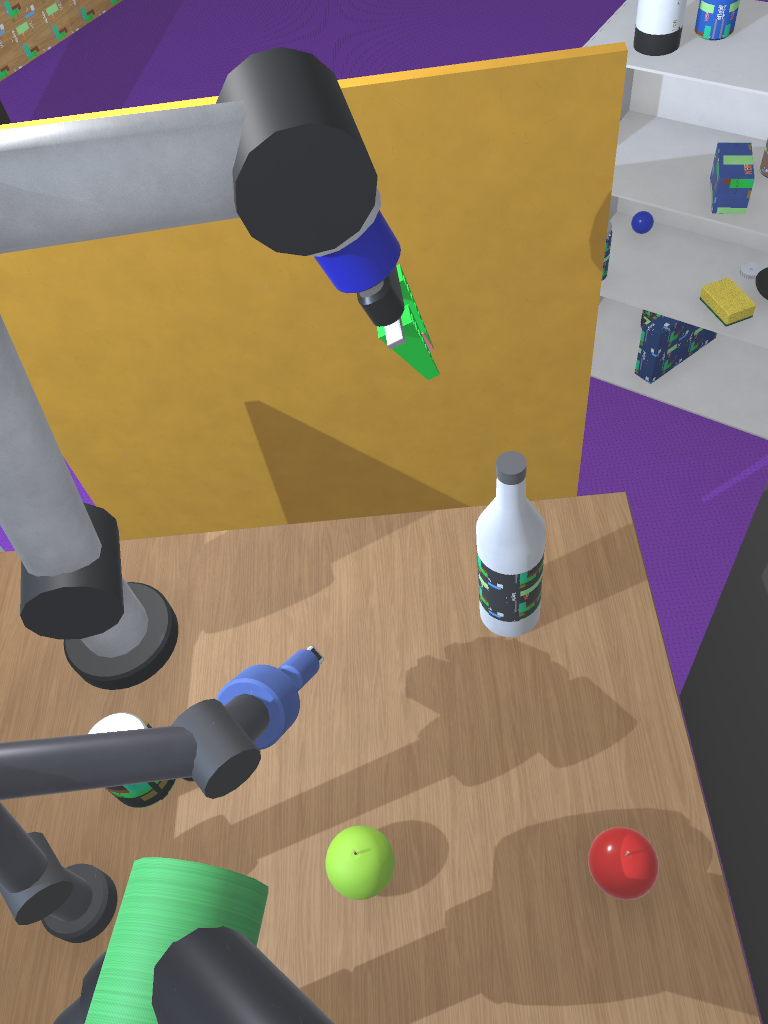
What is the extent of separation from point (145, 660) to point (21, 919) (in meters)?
0.333

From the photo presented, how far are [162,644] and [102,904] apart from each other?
1.000 ft

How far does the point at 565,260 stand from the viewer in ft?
4.013

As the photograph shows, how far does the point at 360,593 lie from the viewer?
44.50 inches

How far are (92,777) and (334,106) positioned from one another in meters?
0.549

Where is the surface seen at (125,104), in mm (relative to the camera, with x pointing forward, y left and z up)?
(3492, 1056, 1665)

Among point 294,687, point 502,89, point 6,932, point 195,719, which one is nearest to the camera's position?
point 195,719

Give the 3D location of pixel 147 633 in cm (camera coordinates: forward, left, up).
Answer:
(109.1, 30.2, -15.5)

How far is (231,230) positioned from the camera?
1.162 meters

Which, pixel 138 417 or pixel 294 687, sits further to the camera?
pixel 138 417

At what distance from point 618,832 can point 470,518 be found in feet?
1.511

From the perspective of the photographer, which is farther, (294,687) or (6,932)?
(6,932)

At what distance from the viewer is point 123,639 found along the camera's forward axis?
1057 mm

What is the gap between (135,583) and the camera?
113.8 cm

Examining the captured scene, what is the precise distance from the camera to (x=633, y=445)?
7.155 feet

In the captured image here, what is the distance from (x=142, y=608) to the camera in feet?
3.588

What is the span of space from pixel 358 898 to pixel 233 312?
826 millimetres

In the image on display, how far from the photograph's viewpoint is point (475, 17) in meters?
3.582

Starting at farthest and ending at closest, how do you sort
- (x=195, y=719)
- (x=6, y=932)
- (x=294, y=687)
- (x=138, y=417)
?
1. (x=138, y=417)
2. (x=6, y=932)
3. (x=294, y=687)
4. (x=195, y=719)

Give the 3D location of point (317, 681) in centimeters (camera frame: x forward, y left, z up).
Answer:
(106.3, 8.3, -21.1)

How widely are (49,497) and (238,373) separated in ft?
1.937

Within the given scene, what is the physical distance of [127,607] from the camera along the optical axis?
3.404ft

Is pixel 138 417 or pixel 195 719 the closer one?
pixel 195 719
